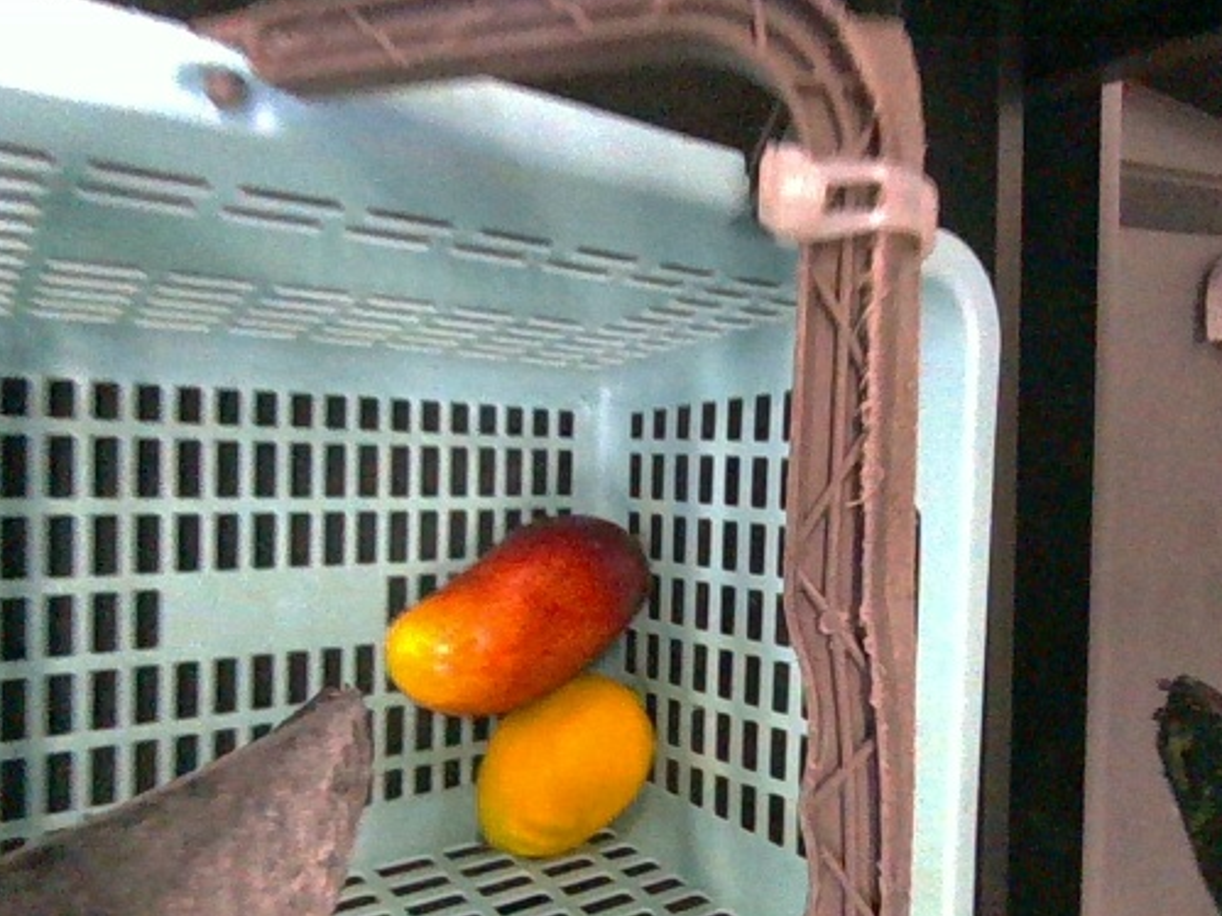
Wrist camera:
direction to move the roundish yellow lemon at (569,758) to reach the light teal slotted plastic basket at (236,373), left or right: left
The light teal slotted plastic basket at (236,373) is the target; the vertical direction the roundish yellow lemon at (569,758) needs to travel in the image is up.
